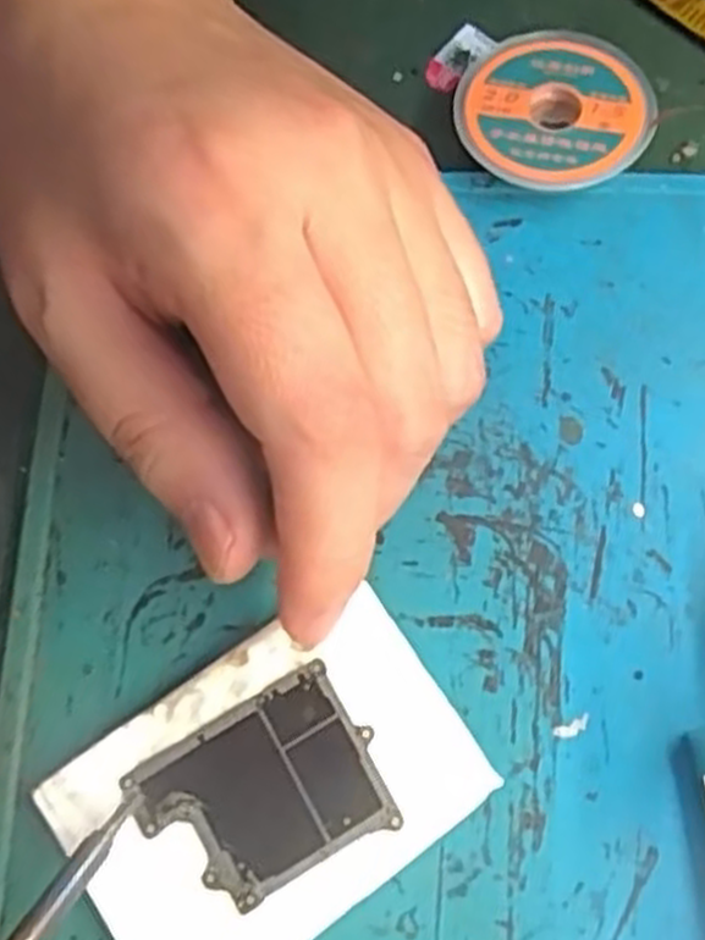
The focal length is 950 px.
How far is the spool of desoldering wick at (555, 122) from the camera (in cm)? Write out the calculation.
Endpoints: (452, 111), (657, 111)
Actual size ~ 4.8 cm
Size in the image = 657 - 452 = 205 px
Distance from the camera = focal length * actual size / size in the image = 950 * 4.8 / 205 = 22.2 cm
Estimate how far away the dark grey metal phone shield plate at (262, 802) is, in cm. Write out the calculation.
Endpoints: (143, 835), (351, 719)
Actual size ~ 4.5 cm
Size in the image = sqrt((351 - 143)**2 + (835 - 719)**2) = 238 px
Distance from the camera = focal length * actual size / size in the image = 950 * 4.5 / 238 = 18.0 cm
